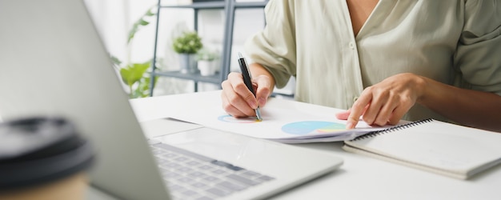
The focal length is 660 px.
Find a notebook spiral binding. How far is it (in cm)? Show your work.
Position in the image: (392, 129)
Edges: (353, 139), (433, 119)
Size in the image = sqrt((433 - 353)^2 + (139 - 119)^2) = 82 px
Real size ≈ 13.3 cm
Depth = focal length * real size / size in the image = 660 * 13.3 / 82 = 107.0 cm
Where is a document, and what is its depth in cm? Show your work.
Position in the image: (279, 122)
Edges: (172, 114), (388, 127)
Size in the image = sqrt((388 - 172)^2 + (127 - 114)^2) = 216 px
Real size ≈ 37.4 cm
Depth = focal length * real size / size in the image = 660 * 37.4 / 216 = 114.3 cm
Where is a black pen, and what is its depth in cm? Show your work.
Position in the image: (248, 81)
Edges: (238, 52), (260, 120)
Size in the image = sqrt((260 - 238)^2 + (120 - 52)^2) = 71 px
Real size ≈ 13.5 cm
Depth = focal length * real size / size in the image = 660 * 13.5 / 71 = 125.5 cm
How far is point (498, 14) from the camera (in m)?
1.368
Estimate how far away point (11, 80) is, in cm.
74.1
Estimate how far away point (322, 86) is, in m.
1.569
